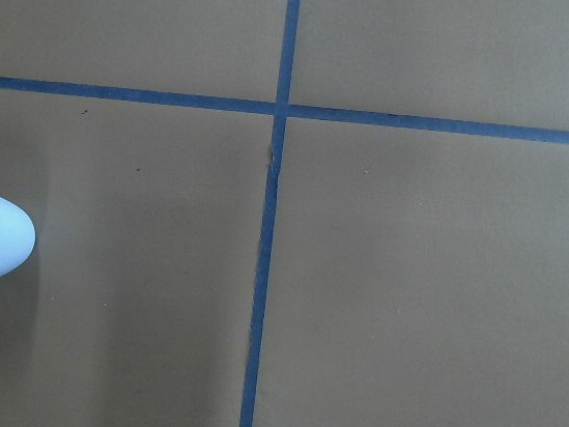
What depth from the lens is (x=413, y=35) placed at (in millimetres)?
388

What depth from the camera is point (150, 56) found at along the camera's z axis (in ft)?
1.27

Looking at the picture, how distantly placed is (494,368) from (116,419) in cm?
30.0

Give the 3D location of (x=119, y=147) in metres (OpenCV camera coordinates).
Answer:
(-0.134, -0.053, 0.384)

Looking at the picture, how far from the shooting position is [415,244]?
382 millimetres

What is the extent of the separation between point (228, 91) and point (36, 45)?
164mm

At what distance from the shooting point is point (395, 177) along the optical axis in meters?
0.38

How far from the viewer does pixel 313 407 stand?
37.6 cm

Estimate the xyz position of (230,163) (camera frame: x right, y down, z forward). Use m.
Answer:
(-0.043, -0.040, 0.384)

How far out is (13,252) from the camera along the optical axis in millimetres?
345

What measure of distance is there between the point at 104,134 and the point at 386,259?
24.8 cm

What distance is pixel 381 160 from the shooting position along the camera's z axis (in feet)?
1.26

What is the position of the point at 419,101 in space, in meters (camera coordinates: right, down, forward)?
(0.107, -0.090, 0.386)

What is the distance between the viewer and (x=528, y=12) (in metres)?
0.39

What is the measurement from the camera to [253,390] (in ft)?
1.24

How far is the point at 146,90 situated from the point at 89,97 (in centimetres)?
4.7

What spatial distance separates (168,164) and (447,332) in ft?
0.84

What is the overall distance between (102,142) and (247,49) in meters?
0.14
